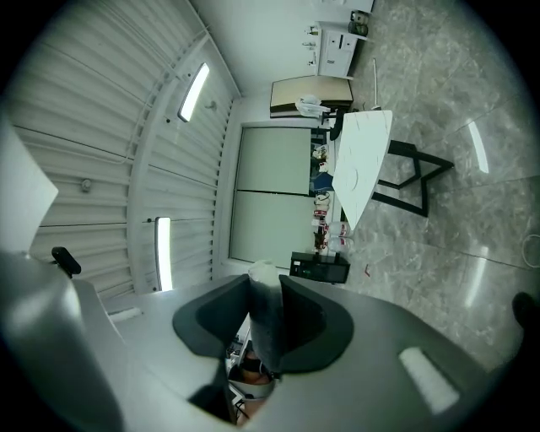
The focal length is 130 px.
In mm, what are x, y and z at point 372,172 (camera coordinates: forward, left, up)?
(564, -587, 235)

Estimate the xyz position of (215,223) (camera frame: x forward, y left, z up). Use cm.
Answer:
(312.8, 128.3, -20.3)

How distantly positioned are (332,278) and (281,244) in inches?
55.71

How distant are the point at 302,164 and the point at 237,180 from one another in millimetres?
1748

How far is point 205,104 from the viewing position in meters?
1.870

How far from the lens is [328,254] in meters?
2.628

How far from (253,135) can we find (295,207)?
231.8 centimetres

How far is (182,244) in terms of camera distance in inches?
84.37

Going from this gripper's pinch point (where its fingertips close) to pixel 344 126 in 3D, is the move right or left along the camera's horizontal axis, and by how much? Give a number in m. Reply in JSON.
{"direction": "right", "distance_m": 0.733}

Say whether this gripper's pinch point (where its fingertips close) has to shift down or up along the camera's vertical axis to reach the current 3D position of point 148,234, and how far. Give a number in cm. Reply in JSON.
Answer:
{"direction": "down", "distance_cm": 22.5}

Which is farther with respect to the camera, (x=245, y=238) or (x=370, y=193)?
(x=245, y=238)

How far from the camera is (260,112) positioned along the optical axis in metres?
2.960

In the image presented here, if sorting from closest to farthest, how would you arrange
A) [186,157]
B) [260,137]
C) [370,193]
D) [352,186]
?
[370,193], [352,186], [186,157], [260,137]

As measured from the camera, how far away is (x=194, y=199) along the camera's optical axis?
2369 millimetres

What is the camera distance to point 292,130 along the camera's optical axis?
3016 mm

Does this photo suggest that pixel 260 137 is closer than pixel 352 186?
No

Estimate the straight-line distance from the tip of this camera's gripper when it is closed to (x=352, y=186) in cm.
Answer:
99.2

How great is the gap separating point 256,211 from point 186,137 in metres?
2.219

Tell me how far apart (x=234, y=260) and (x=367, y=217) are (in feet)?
10.364

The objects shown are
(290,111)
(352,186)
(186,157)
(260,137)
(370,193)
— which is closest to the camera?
(370,193)

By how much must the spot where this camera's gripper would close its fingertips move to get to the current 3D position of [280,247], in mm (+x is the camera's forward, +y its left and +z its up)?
(3002, -371, -755)

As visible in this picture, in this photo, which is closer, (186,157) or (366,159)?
(366,159)

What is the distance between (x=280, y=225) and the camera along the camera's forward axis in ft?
10.237

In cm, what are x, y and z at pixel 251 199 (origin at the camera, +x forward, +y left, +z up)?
(328.1, 38.7, 40.8)

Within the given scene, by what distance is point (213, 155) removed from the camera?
2.766 m

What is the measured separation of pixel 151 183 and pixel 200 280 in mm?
2411

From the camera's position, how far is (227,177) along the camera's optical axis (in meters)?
3.078
